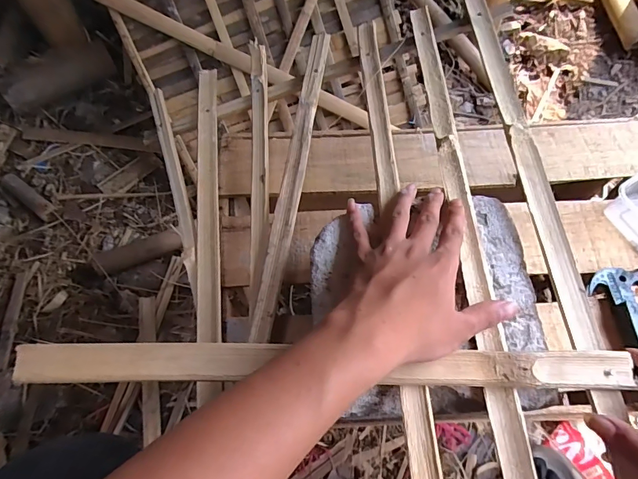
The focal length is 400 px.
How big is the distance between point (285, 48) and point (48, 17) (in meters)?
0.615

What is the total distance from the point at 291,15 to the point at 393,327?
0.706 m

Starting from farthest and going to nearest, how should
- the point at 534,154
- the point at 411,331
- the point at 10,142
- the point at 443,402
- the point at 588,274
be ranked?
the point at 10,142, the point at 588,274, the point at 534,154, the point at 443,402, the point at 411,331

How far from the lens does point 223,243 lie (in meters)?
0.471

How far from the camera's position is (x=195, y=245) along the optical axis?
0.453 meters

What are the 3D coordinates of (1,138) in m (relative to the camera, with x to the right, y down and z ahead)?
(-0.784, -0.248, 0.980)

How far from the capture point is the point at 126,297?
2.583ft

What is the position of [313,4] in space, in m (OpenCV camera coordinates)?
(-0.010, -0.445, 0.752)

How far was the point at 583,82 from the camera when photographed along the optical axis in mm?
1057

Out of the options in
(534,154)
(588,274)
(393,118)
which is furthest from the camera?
(393,118)

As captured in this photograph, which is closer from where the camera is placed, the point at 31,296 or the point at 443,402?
the point at 443,402

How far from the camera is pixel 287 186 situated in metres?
0.437

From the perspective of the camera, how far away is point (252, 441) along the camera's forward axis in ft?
0.677

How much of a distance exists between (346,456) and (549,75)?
104.8 centimetres

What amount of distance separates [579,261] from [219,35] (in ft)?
2.340

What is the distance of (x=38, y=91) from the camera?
100.5 centimetres

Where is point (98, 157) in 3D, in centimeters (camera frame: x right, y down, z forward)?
(-52.3, -19.4, 94.1)

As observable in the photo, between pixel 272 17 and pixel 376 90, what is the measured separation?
435mm

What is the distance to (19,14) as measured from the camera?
946mm

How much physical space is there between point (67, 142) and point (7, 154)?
0.497 ft

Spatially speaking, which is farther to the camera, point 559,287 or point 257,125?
point 257,125

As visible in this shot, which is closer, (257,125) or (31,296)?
(257,125)

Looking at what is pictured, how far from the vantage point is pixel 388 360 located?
25.1cm
